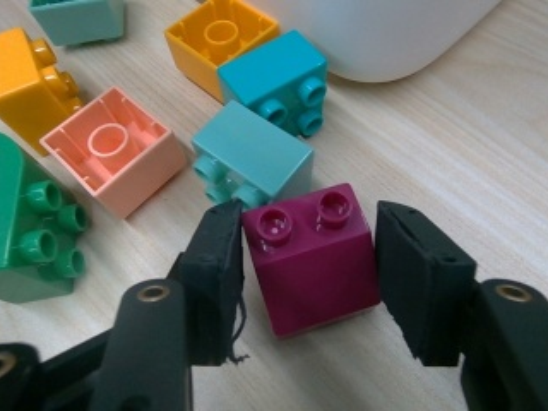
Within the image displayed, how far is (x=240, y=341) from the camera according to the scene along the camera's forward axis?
4.43 inches

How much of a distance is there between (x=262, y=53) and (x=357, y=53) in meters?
0.034

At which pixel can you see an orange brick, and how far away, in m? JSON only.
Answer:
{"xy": [17, 77], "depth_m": 0.123}

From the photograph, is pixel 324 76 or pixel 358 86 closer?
pixel 324 76

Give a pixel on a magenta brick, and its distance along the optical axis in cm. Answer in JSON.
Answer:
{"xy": [312, 261], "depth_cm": 8.4}

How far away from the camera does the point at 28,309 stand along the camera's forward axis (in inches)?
4.74

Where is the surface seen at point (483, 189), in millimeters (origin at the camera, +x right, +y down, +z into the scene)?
(75, -6, 131)

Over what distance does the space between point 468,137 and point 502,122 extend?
0.016 m

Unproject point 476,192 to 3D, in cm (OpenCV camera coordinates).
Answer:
(7.2, -0.5, 13.0)

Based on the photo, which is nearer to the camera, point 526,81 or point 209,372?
point 209,372

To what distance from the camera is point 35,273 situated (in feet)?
0.344

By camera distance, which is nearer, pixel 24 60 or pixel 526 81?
pixel 24 60

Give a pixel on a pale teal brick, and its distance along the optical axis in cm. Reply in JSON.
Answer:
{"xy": [257, 158], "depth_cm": 10.3}

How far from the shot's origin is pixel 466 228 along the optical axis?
12.5cm

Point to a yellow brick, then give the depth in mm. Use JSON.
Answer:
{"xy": [214, 43], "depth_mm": 139}

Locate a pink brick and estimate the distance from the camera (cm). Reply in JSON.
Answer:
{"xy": [115, 149], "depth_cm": 12.8}

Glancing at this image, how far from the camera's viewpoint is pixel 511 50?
0.159 metres

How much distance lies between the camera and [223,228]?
0.266ft

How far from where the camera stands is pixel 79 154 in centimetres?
12.7

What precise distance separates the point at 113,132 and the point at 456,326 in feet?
0.373

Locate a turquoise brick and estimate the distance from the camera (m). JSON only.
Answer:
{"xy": [274, 77], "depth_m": 0.117}

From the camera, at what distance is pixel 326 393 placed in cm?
10.5
